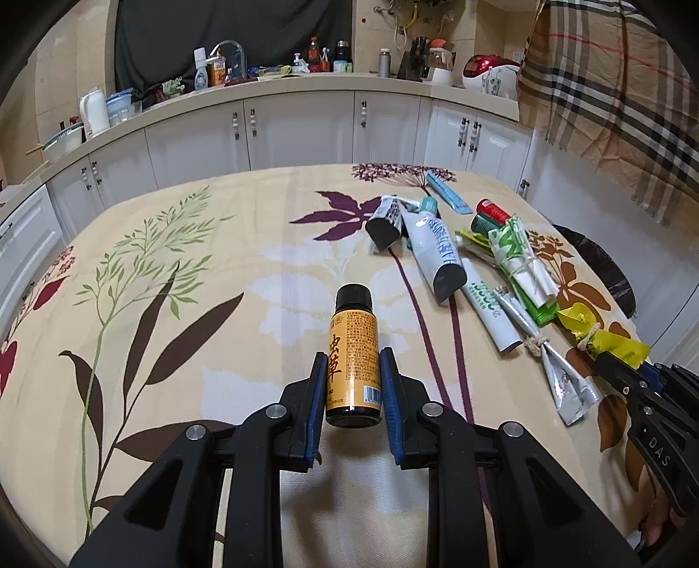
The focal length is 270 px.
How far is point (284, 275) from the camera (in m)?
0.20
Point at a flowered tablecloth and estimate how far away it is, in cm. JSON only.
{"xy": [175, 271], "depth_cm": 20.2}
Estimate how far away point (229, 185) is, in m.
0.34
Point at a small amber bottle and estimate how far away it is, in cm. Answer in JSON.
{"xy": [353, 356], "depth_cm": 10.9}
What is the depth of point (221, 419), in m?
0.12
